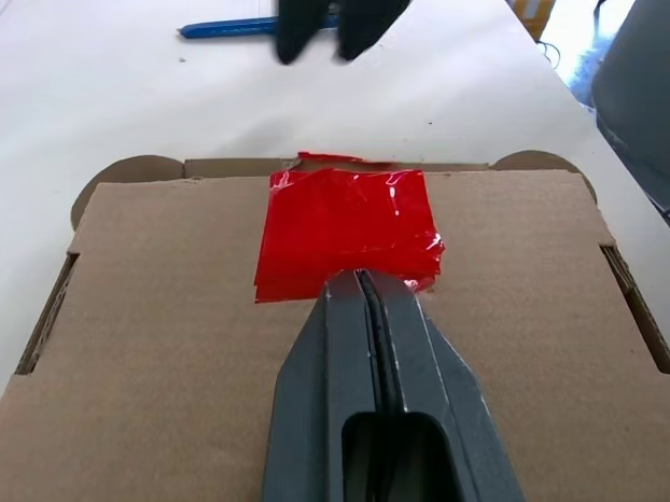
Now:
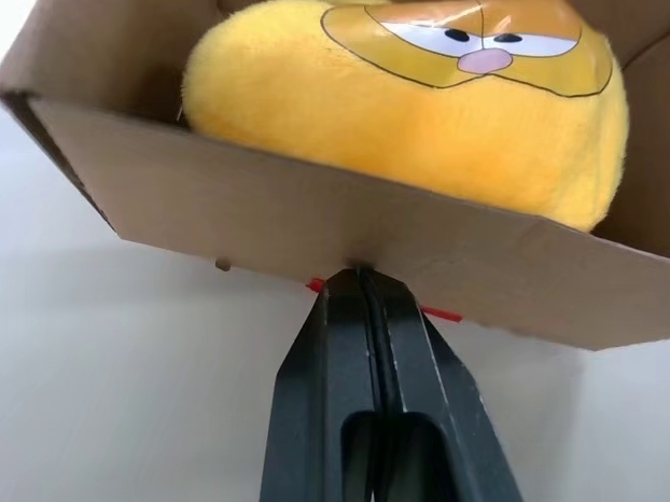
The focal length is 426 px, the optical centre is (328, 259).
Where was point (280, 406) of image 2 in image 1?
on the gripper
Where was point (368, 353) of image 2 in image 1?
on the gripper
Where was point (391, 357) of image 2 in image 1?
on the gripper
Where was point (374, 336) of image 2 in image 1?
on the gripper
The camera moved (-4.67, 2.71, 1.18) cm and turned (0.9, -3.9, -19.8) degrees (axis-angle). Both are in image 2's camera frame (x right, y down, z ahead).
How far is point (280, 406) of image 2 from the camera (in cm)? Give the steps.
Same point in image 1: it moves with the camera, so can't triangulate
Depth by eye: about 6.0 cm
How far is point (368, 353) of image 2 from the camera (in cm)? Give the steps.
Same point in image 1: it moves with the camera, so can't triangulate
Depth by eye: about 6.4 cm
